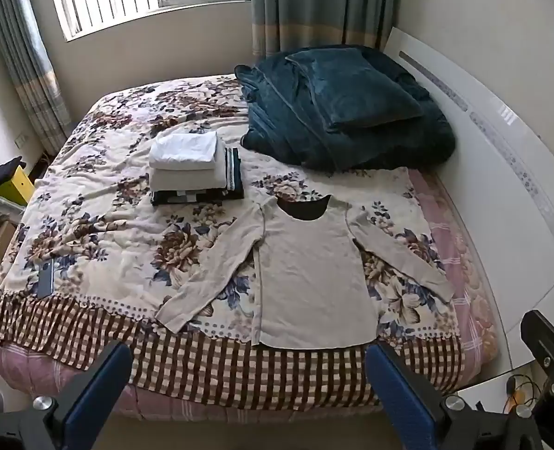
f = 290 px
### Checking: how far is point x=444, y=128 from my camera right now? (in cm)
94.2cm

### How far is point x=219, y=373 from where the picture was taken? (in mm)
553mm

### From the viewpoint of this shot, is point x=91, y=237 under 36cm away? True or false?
false

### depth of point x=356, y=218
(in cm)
82.7cm

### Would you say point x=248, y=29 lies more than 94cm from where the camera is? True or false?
true

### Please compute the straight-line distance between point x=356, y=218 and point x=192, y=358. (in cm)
59.8cm

